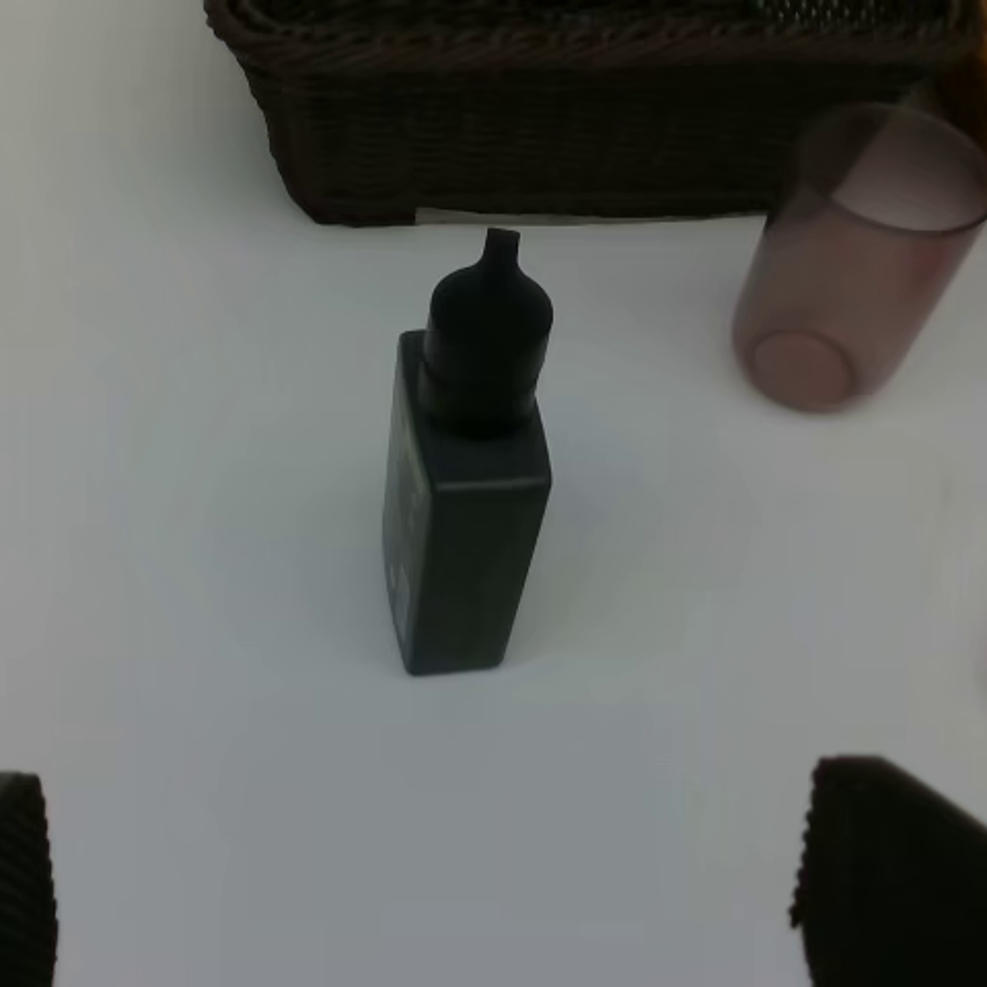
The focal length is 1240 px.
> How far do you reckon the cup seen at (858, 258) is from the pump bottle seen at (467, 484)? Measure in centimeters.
approx 18.6 cm
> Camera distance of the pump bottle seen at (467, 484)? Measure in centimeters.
Depth: 32.9 cm.
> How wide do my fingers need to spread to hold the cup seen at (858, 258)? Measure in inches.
Around 2.5 in, I'd say.
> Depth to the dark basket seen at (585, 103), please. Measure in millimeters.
Estimated at 486 mm.
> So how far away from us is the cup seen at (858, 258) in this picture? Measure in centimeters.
Estimated at 42.6 cm.
